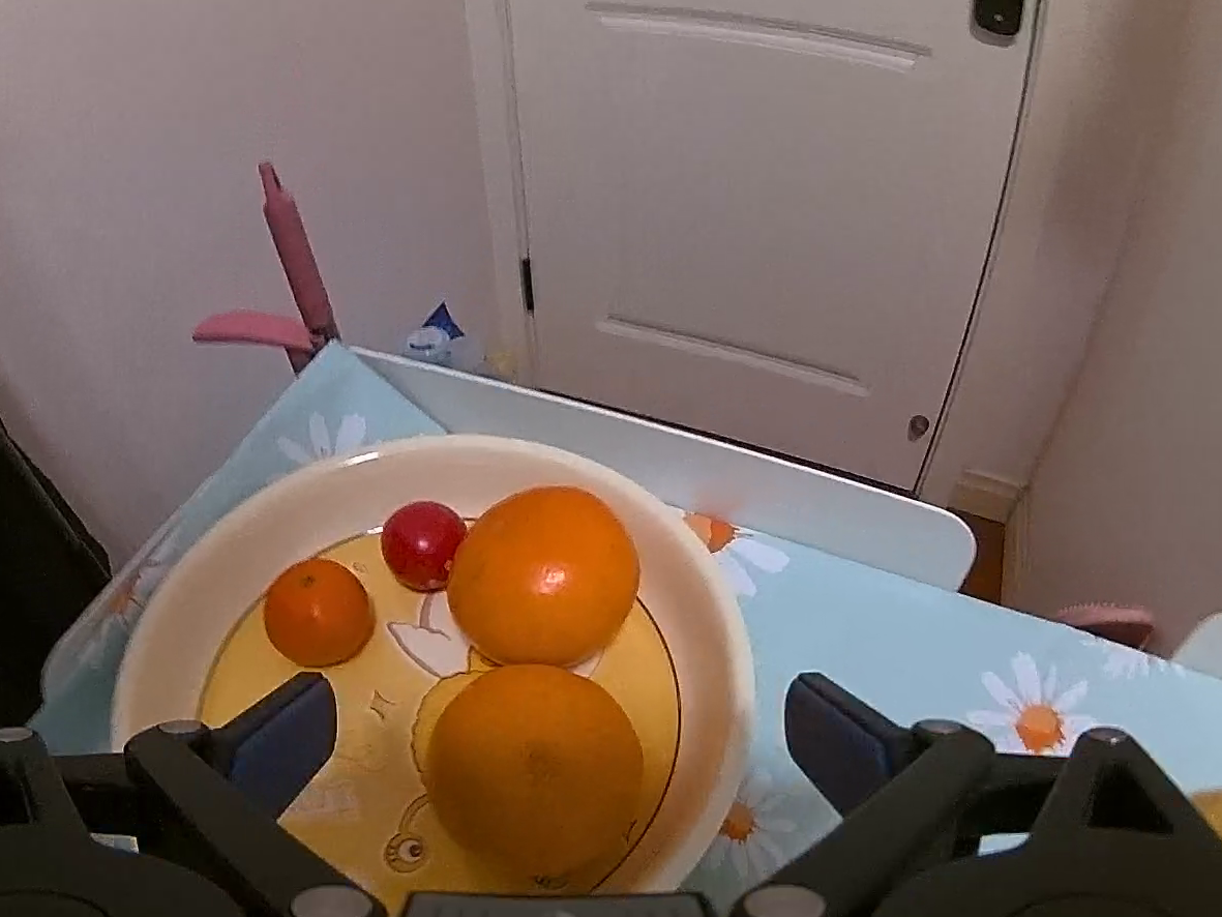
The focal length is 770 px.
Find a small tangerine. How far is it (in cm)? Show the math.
Location: (318, 612)
Opposite edges: (279, 576), (357, 654)
Span in the image = sqrt((357 - 279)^2 + (654 - 576)^2) = 110 px
Physical span: about 3.7 cm
Distance from the camera = focal length * physical span / span in the image = 770 * 3.7 / 110 = 25.9 cm
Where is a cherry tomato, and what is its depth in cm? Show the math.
Location: (423, 542)
Opposite edges: (402, 584), (436, 502)
Span in the image = sqrt((436 - 402)^2 + (584 - 502)^2) = 89 px
Physical span: about 3.2 cm
Distance from the camera = focal length * physical span / span in the image = 770 * 3.2 / 89 = 27.7 cm
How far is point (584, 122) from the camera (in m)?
1.099
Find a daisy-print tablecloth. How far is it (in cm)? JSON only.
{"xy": [907, 651], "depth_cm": 25.3}
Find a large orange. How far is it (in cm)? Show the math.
Location: (545, 575)
Opposite edges: (478, 647), (613, 513)
Span in the image = sqrt((613 - 478)^2 + (647 - 513)^2) = 190 px
Physical span: about 5.8 cm
Distance from the camera = focal length * physical span / span in the image = 770 * 5.8 / 190 = 23.5 cm
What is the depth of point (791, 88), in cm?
92.3
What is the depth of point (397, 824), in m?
0.219
